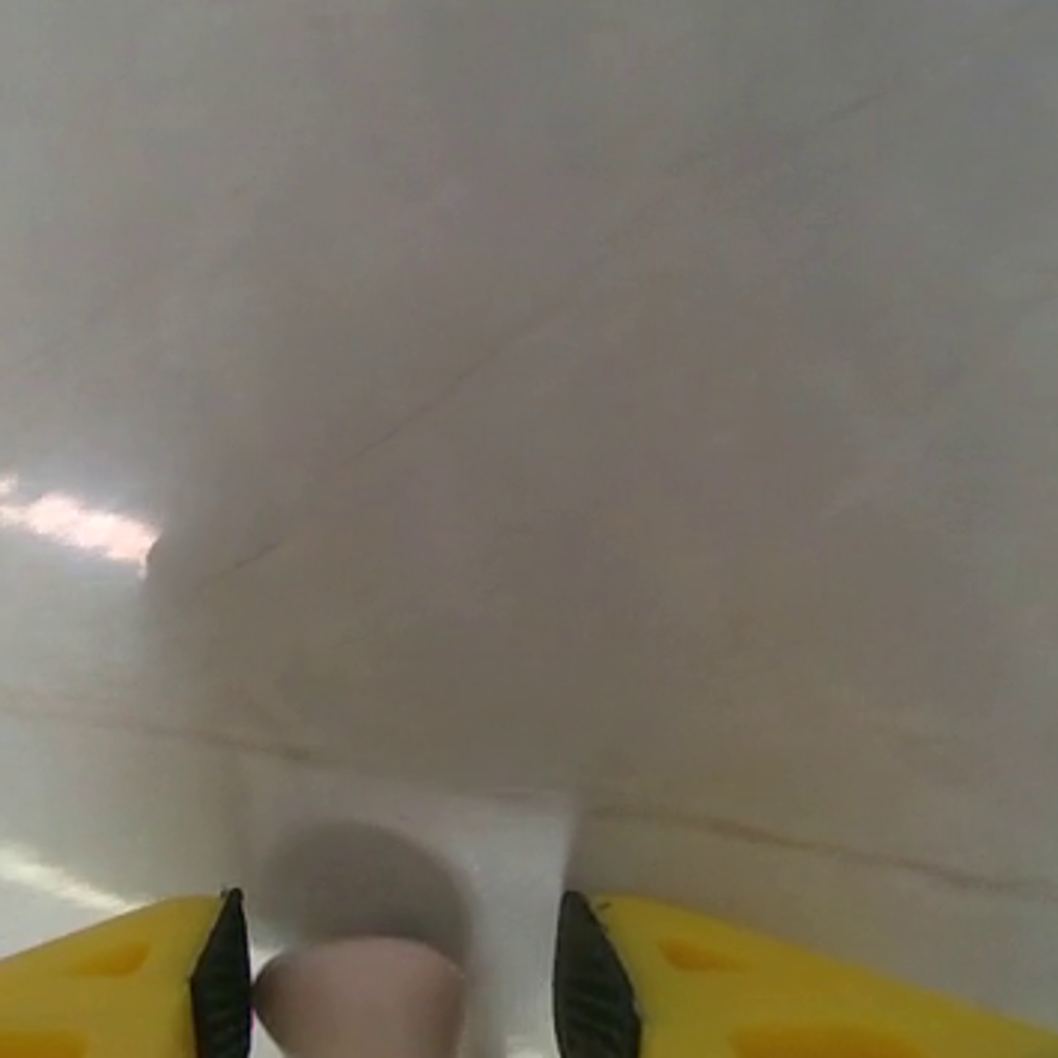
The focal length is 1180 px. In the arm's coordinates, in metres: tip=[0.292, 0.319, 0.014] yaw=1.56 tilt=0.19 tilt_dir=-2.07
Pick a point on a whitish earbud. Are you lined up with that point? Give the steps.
Whitish earbud: at (362, 1014)
Going straight down, the gripper lands at: (404, 955)
Error right in the picture ≈ -0.003 m
Error up in the picture ≈ -0.002 m
Picture right, in the arm's axes = (cos(yaw), sin(yaw)) = (cos(1.56), sin(1.56)) = (0.011, 1.000)
Picture up, in the arm's axes = (-sin(yaw), cos(yaw)) = (-1.000, 0.011)
Move = error right * picture right + error up * picture up = -0.003 * (0.011, 1.000) + (-0.002) * (-1.000, 0.011) = (0.002, -0.003) m
New position = tip + move = (0.292, 0.319) + (0.002, -0.003) = (0.294, 0.316) m
Length of the move = sqrt(0.002^2 + (-0.003)^2) = 0.004 m
Lined up (within 0.02 m)? 0.004 < 0.02, so yes
